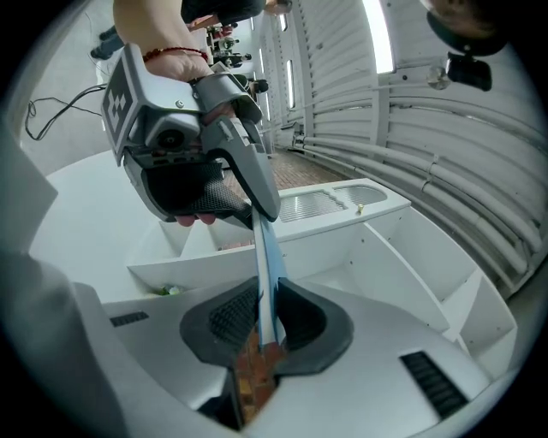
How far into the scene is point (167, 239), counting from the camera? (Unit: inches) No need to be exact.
About 21 in.
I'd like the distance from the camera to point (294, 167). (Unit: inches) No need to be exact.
About 82 in.
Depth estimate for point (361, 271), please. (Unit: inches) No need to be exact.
About 15 in.
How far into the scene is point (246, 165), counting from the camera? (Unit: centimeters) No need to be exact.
About 11 cm.
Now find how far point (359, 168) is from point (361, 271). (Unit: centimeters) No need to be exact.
About 147 cm.
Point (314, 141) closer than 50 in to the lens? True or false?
False.
